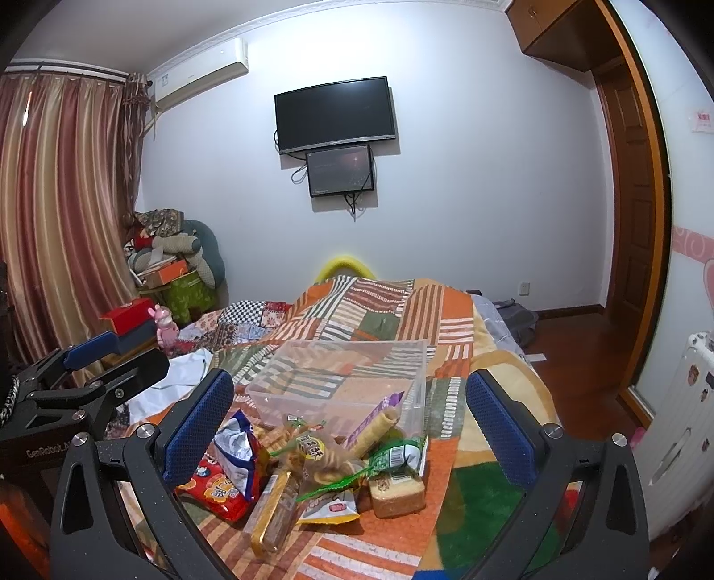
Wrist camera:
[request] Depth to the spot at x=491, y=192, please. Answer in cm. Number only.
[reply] 150.1
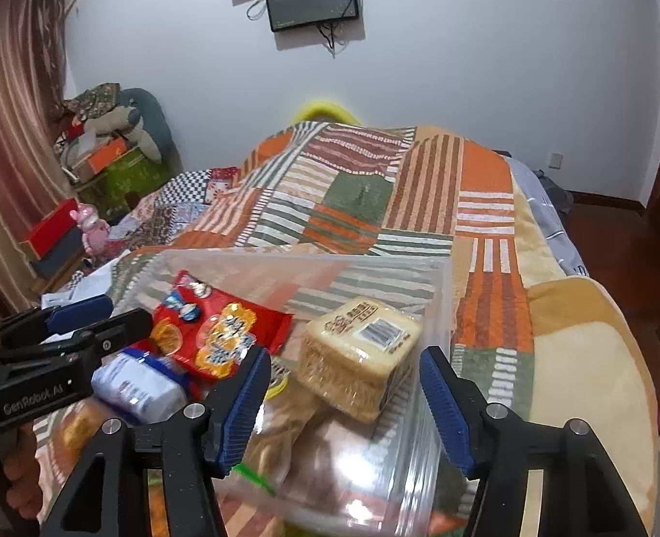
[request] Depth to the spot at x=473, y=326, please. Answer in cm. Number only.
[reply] 22.0
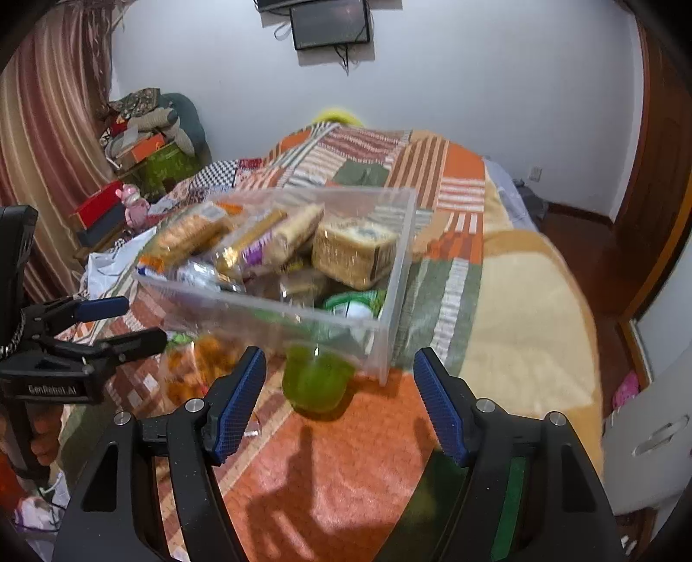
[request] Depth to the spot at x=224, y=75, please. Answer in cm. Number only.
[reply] 113.8
